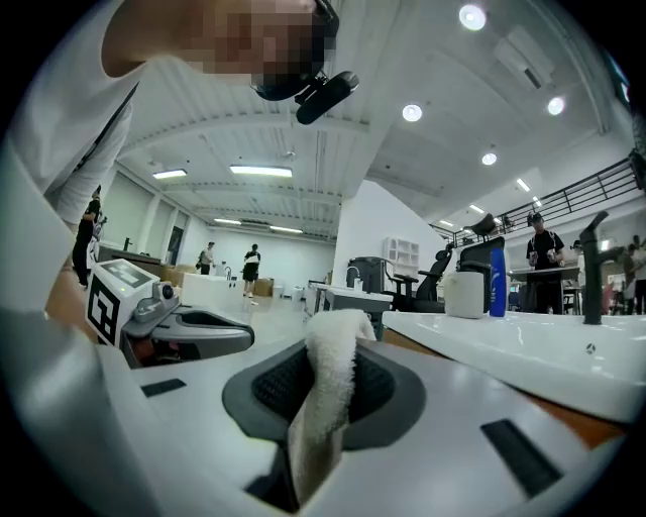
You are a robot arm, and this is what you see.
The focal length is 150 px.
- Could you estimate how far the point at 358,234 is from the camera? Roughly is fine.
- 3.7 m
- Please compare the point at 213,188 and the point at 391,145 and say which is nearer to the camera.
- the point at 213,188
- how far behind the point at 383,218, depth-wise, is the point at 454,197? Roughly is fine.
- 2.1 m
- Say which is more distant from the camera: the point at 389,158 or the point at 408,232.
- the point at 389,158
- What's the 3D distance the point at 383,218 to the point at 408,232? Roughly is fine.
- 0.9 m
- how far the point at 454,197 from the point at 389,158
Roughly is fine.
- 4.1 m
- Kindly provide the distance between the point at 391,145 and the point at 213,188. Roughly is fine.
- 6.0 m
